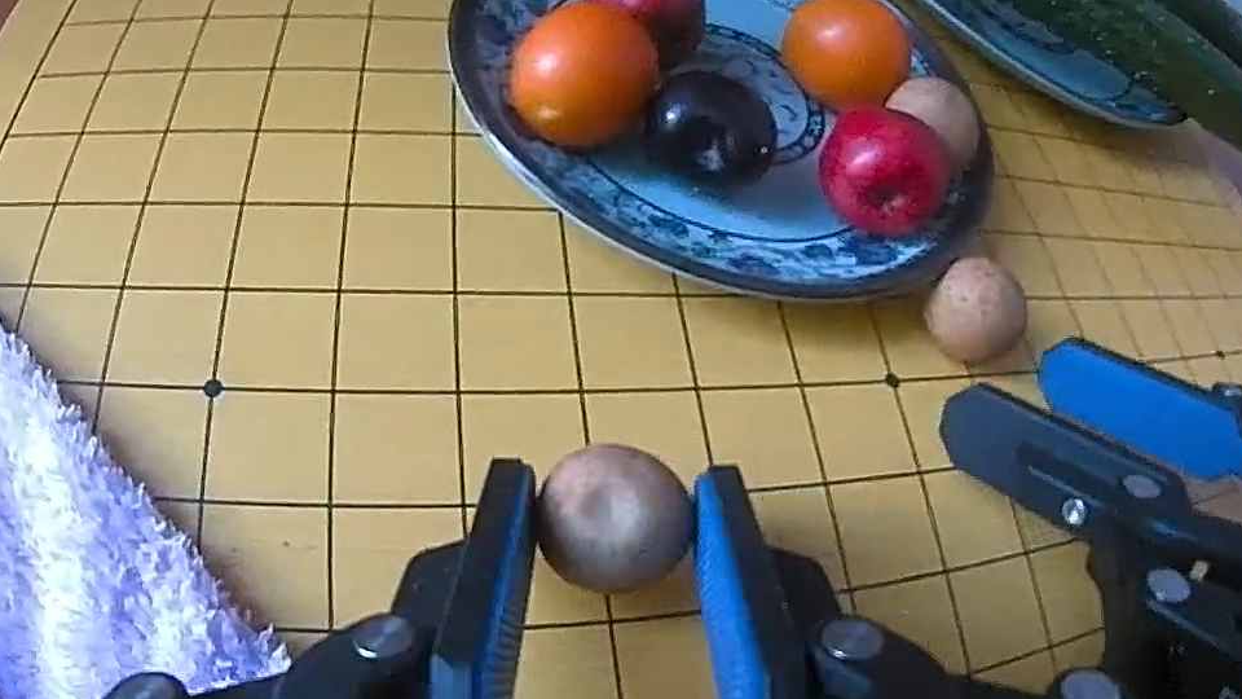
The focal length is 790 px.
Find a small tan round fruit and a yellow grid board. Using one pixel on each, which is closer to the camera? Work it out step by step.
Small tan round fruit: at (613, 510), depth ≈ 11.1 cm
Yellow grid board: at (211, 166), depth ≈ 16.3 cm
Depths: 11.1 < 16.3
Closer to the camera: small tan round fruit
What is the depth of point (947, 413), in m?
0.15
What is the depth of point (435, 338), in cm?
15.2
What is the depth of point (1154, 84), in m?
0.23
